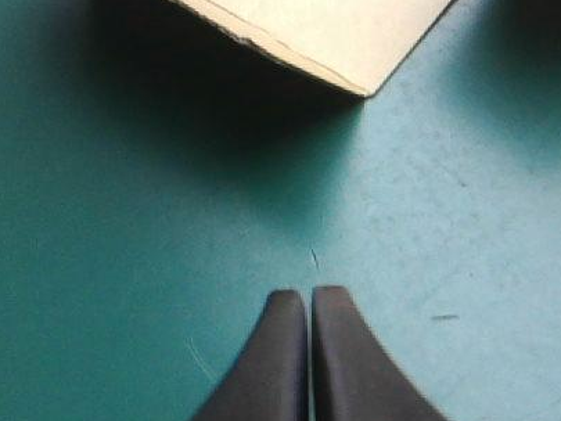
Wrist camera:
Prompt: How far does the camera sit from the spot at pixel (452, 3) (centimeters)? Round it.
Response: 29 centimeters

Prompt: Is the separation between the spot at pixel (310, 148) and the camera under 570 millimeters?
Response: yes

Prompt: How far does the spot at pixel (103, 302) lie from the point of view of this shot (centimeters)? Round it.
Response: 26 centimeters

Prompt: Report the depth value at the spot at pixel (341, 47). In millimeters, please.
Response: 289 millimeters

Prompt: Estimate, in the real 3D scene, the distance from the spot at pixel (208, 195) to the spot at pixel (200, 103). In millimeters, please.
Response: 45 millimeters

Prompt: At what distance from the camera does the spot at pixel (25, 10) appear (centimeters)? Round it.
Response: 33 centimeters

